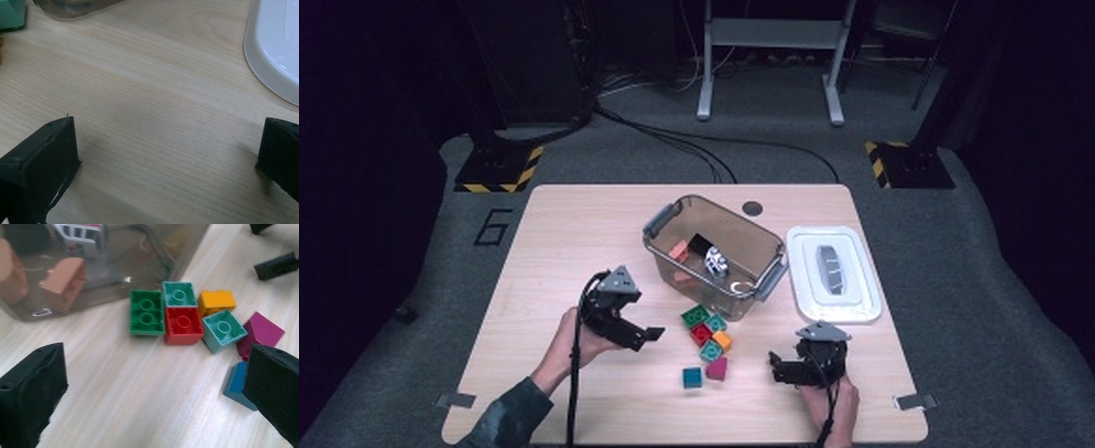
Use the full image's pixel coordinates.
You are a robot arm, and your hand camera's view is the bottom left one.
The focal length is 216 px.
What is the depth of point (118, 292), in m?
0.222
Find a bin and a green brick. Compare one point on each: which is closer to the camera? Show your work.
Bin: pixel (16, 243), depth ≈ 13.1 cm
Green brick: pixel (148, 312), depth ≈ 20.9 cm
Compare the depths: 13.1 < 20.9
Closer: bin
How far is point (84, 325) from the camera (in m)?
0.221
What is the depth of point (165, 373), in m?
0.204
